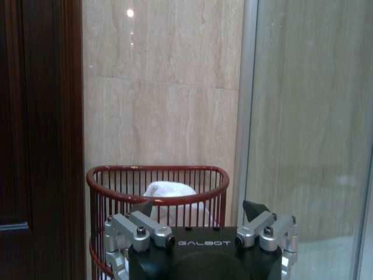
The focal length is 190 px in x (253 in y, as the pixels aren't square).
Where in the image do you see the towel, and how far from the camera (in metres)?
(169, 191), 0.445 metres

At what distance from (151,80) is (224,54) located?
24.3cm

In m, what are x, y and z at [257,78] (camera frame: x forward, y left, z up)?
(0.576, -0.211, 0.150)

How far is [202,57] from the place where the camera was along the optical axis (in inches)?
23.63

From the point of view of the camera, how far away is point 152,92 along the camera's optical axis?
576mm

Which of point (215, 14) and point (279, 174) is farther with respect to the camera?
point (215, 14)

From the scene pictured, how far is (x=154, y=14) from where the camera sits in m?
0.554

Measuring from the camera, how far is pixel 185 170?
61.1 centimetres

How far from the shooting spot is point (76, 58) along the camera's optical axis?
1.648 ft

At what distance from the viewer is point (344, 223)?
13.41 inches

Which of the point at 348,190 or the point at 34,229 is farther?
the point at 34,229

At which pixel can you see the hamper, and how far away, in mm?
[117,201], 393 mm

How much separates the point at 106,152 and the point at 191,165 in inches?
10.38

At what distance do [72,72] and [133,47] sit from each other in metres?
0.172

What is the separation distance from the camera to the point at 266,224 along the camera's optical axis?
145mm

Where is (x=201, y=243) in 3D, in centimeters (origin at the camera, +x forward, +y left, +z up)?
(13.2, -0.9, -5.2)

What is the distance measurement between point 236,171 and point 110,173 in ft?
1.311

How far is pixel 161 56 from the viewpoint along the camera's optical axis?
0.571 meters
